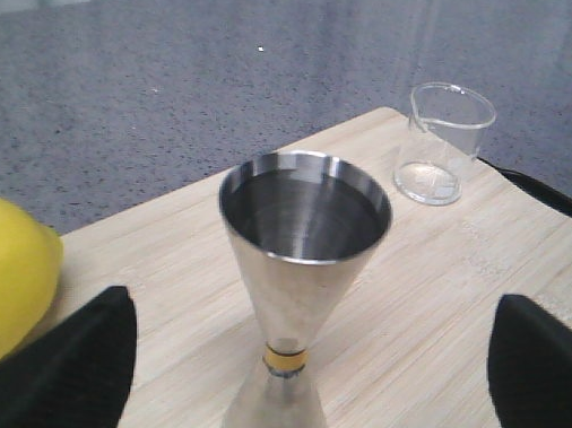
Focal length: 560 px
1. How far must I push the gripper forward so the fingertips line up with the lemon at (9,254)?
0.085 m
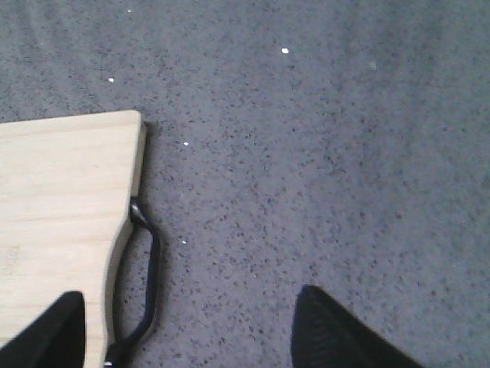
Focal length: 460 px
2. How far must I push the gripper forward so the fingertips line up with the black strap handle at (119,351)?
0.096 m
